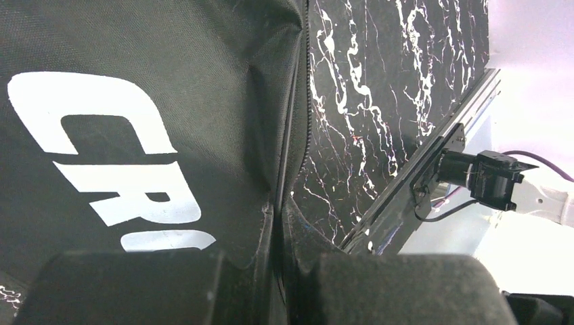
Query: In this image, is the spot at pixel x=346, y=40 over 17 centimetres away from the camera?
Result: yes
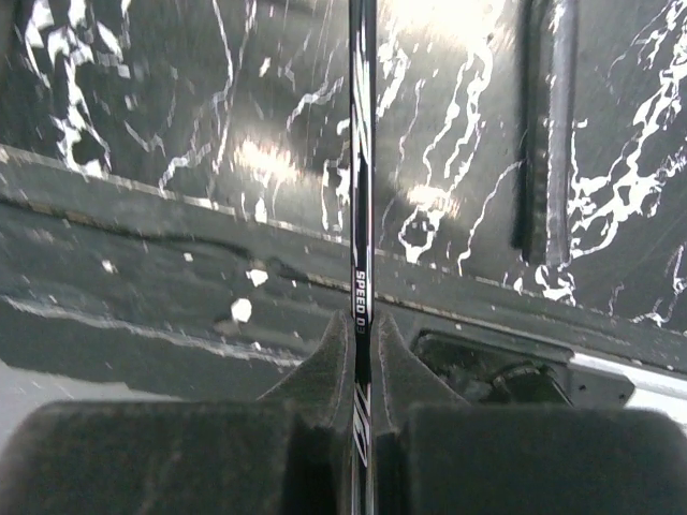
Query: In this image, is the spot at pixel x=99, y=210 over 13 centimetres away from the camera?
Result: yes
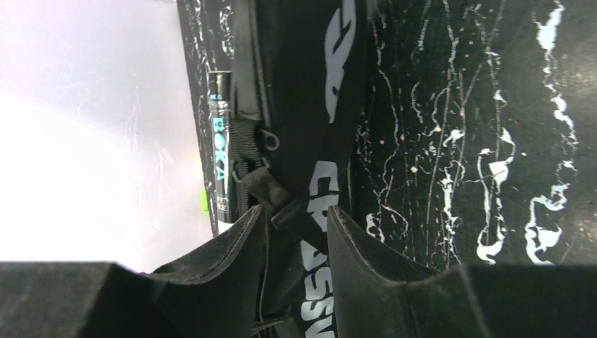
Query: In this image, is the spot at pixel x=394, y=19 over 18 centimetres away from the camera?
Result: yes
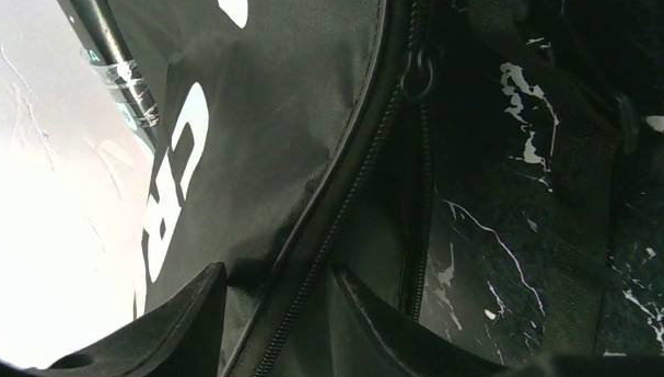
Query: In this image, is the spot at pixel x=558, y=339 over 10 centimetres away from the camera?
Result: yes
